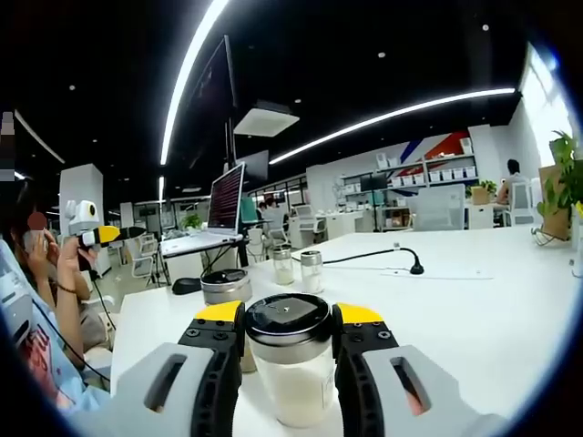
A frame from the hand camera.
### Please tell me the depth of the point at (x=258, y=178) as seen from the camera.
1.92 meters

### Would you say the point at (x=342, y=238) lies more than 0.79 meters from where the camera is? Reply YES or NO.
YES

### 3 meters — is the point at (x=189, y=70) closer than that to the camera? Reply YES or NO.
YES

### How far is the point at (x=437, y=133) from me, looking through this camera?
3.43 meters

